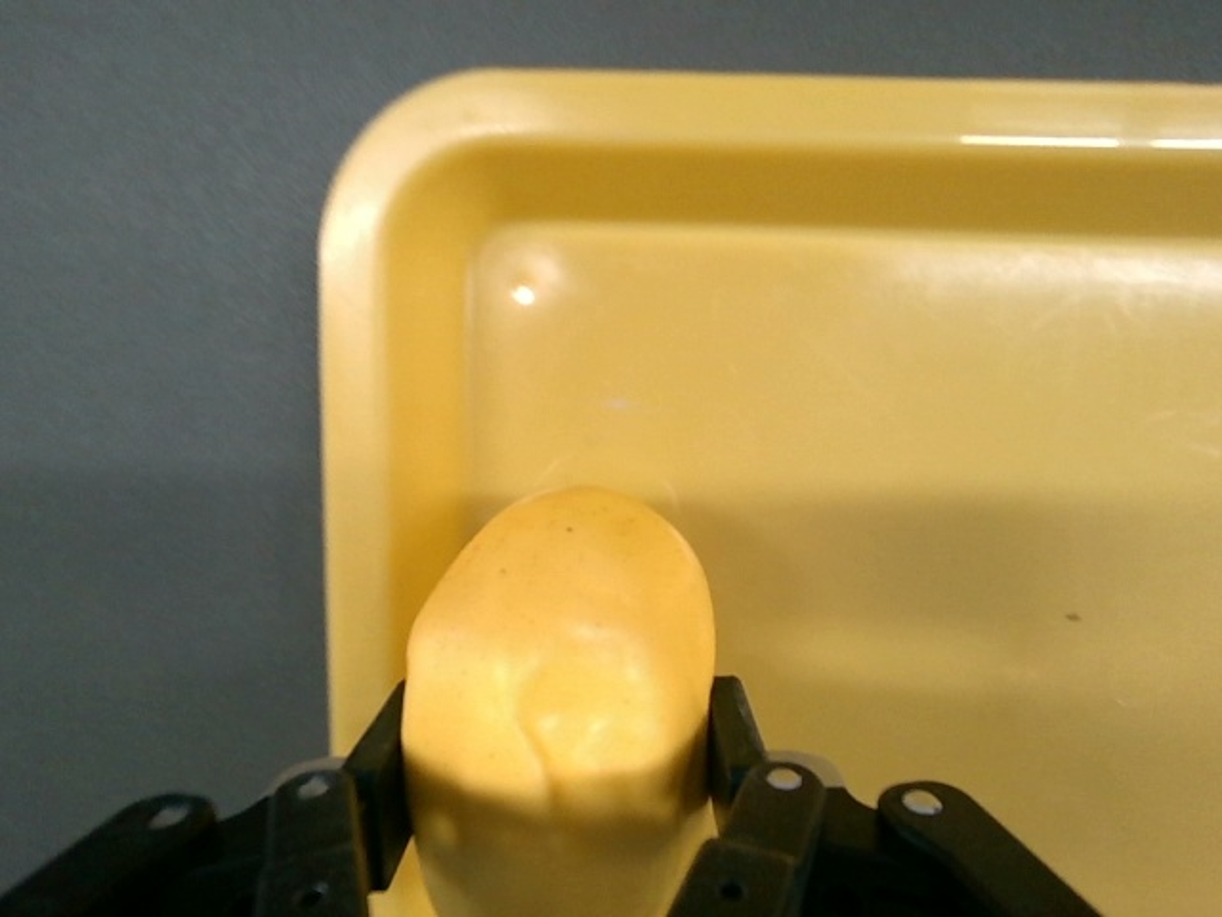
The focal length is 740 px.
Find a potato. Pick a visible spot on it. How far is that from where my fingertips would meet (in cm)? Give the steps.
Where the fingertips would meet: at (570, 746), depth ≈ 16.4 cm
Potato: at (566, 648), depth ≈ 12.9 cm
Forward = object depth − fingertip depth = 12.9 − 16.4 = -3.5 cm
Right of the fingertips ≈ 0.1 cm
Down from the fingertips ≈ -3.0 cm
Distance = √(forward² + right² + down²) = √((-3.5)² + 0.1² + (-3.0)²) = 4.6 cm
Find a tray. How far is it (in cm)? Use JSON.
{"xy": [879, 419], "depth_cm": 18.1}
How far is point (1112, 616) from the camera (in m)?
0.184
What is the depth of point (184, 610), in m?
0.194
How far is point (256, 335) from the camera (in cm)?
18.4
